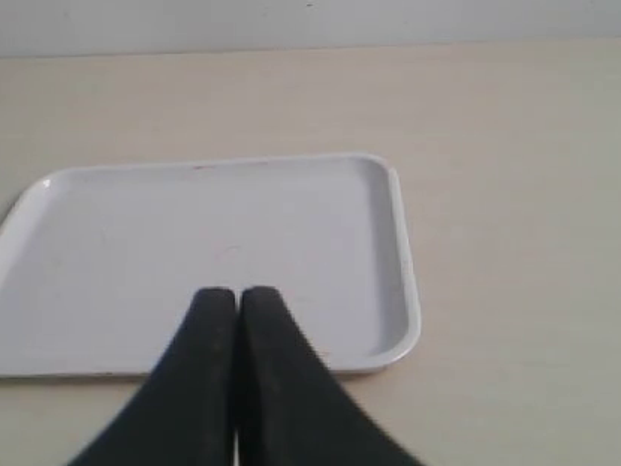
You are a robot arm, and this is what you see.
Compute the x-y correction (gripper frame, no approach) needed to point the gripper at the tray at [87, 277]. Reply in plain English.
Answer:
The sideways and vertical offset from the gripper's axis to the tray at [87, 277] is 8.5 centimeters to the left and 16.2 centimeters down.
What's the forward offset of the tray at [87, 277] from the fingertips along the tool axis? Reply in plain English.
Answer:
The approach-axis offset between the TCP and the tray at [87, 277] is 28.8 centimeters.
